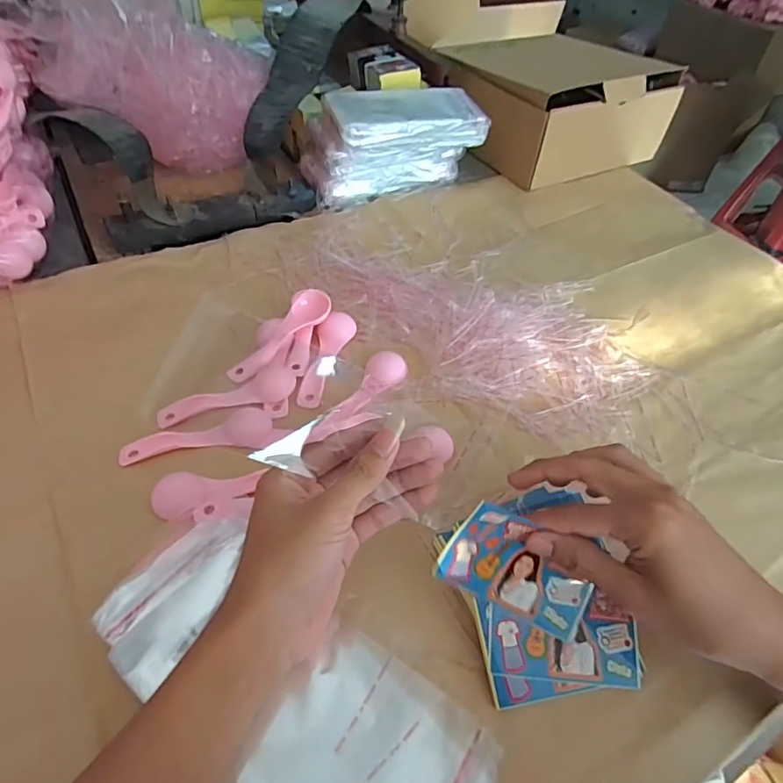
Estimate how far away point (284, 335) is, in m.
0.455
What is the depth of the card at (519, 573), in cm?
30.9
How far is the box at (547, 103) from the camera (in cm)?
74.7
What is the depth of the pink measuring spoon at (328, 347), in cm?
46.1
